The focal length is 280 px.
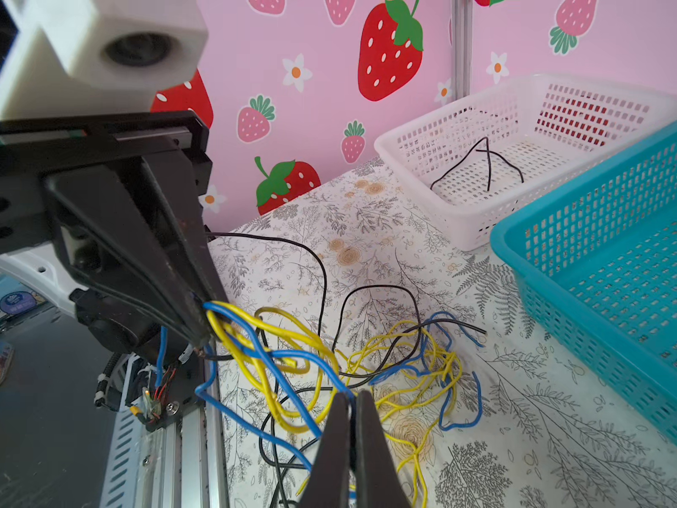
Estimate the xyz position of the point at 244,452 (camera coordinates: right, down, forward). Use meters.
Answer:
(-0.100, 0.198, 0.314)

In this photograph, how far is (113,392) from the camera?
41.2cm

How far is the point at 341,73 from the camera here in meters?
0.608

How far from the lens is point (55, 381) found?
0.466 metres

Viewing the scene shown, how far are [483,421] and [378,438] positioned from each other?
252 mm

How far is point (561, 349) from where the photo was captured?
282mm

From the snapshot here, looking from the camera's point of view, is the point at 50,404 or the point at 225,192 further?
the point at 225,192

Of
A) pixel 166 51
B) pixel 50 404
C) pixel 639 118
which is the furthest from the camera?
pixel 50 404

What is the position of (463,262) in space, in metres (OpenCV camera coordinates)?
(0.177, 0.011, 0.392)

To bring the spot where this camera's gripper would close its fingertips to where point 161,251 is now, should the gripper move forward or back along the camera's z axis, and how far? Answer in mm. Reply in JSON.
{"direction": "forward", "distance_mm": 28}

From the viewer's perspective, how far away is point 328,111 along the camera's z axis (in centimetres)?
64.1

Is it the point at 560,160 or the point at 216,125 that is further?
the point at 216,125

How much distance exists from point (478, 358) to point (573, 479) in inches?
4.29

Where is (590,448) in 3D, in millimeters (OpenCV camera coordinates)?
(210, 151, 228)

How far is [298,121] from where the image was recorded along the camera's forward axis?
2.058 ft

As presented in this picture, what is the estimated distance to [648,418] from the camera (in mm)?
221

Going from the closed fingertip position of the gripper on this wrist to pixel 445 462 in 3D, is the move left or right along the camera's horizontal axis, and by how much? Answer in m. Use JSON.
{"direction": "right", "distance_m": 0.092}

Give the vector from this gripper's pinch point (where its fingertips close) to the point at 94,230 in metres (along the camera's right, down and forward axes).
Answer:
(-0.097, -0.057, 0.018)

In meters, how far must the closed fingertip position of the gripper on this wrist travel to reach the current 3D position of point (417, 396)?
0.230

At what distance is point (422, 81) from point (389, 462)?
79.3 centimetres

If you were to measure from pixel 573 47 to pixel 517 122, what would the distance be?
13.4 centimetres

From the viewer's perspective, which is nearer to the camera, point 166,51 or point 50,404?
point 166,51

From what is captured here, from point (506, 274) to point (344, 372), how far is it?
0.777 ft

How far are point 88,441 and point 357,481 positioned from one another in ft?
1.550

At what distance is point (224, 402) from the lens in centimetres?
35.9

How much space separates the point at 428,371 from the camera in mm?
308

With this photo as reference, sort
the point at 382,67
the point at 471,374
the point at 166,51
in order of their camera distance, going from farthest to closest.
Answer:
the point at 382,67 → the point at 471,374 → the point at 166,51
